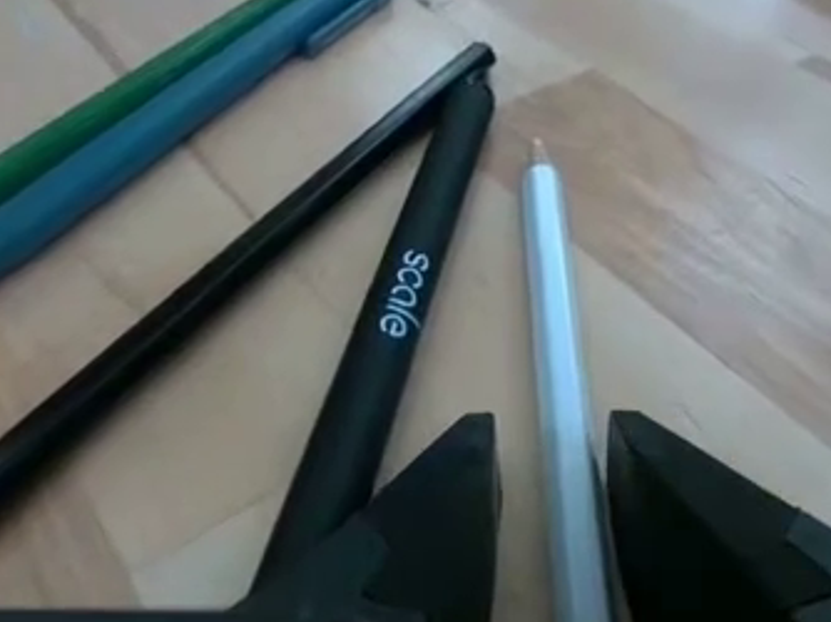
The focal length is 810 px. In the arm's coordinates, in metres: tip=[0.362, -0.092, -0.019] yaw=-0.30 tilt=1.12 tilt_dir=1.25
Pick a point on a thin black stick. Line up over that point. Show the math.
Thin black stick: at (217, 289)
Spot straight below the gripper: (545, 449)
Offset right in the image ≈ -0.047 m
Offset up in the image ≈ 0.021 m
Image right, in the arm's axes = (cos(yaw), sin(yaw)) = (cos(-0.30), sin(-0.30)) = (0.955, -0.296)
Image up, in the arm's axes = (-sin(yaw), cos(yaw)) = (0.296, 0.955)
Move = offset right × image right + offset up × image up = -0.047 × (0.955, -0.296) + 0.021 × (0.296, 0.955) = (-0.039, 0.034) m
New position = tip + move = (0.362, -0.092) + (-0.039, 0.034) = (0.323, -0.058) m
Distance to move = √((-0.039)² + 0.034²) = 0.052 m
Lined up before moving (within 0.02 m)? 0.052 ≥ 0.02, so no
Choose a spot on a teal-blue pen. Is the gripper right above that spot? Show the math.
Teal-blue pen: at (138, 140)
Spot straight below the gripper: (545, 449)
Offset right in the image ≈ -0.068 m
Offset up in the image ≈ 0.053 m
Image right, in the arm's axes = (cos(yaw), sin(yaw)) = (cos(-0.30), sin(-0.30)) = (0.955, -0.296)
Image up, in the arm's axes = (-sin(yaw), cos(yaw)) = (0.296, 0.955)
Move = offset right × image right + offset up × image up = -0.068 × (0.955, -0.296) + 0.053 × (0.296, 0.955) = (-0.049, 0.071) m
New position = tip + move = (0.362, -0.092) + (-0.049, 0.071) = (0.313, -0.021) m
Distance to move = √((-0.049)² + 0.071²) = 0.086 m
Lined up (within 0.02 m)? 0.086 ≥ 0.02, so no
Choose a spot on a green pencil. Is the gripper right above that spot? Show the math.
Green pencil: at (16, 167)
Spot straight below the gripper: (545, 449)
Offset right in the image ≈ -0.085 m
Offset up in the image ≈ 0.045 m
Image right, in the arm's axes = (cos(yaw), sin(yaw)) = (cos(-0.30), sin(-0.30)) = (0.955, -0.296)
Image up, in the arm's axes = (-sin(yaw), cos(yaw)) = (0.296, 0.955)
Move = offset right × image right + offset up × image up = -0.085 × (0.955, -0.296) + 0.045 × (0.296, 0.955) = (-0.068, 0.068) m
New position = tip + move = (0.362, -0.092) + (-0.068, 0.068) = (0.294, -0.024) m
Distance to move = √((-0.068)² + 0.068²) = 0.096 m
Lined up (within 0.02 m)? 0.096 ≥ 0.02, so no
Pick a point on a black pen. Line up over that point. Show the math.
Black pen: at (401, 314)
Spot straight below the gripper: (545, 449)
Offset right in the image ≈ -0.020 m
Offset up in the image ≈ 0.015 m
Image right, in the arm's axes = (cos(yaw), sin(yaw)) = (cos(-0.30), sin(-0.30)) = (0.955, -0.296)
Image up, in the arm's axes = (-sin(yaw), cos(yaw)) = (0.296, 0.955)
Move = offset right × image right + offset up × image up = -0.020 × (0.955, -0.296) + 0.015 × (0.296, 0.955) = (-0.015, 0.020) m
New position = tip + move = (0.362, -0.092) + (-0.015, 0.020) = (0.347, -0.072) m
Distance to move = √((-0.015)² + 0.020²) = 0.025 m
Lined up before moving (within 0.02 m)? 0.025 ≥ 0.02, so no
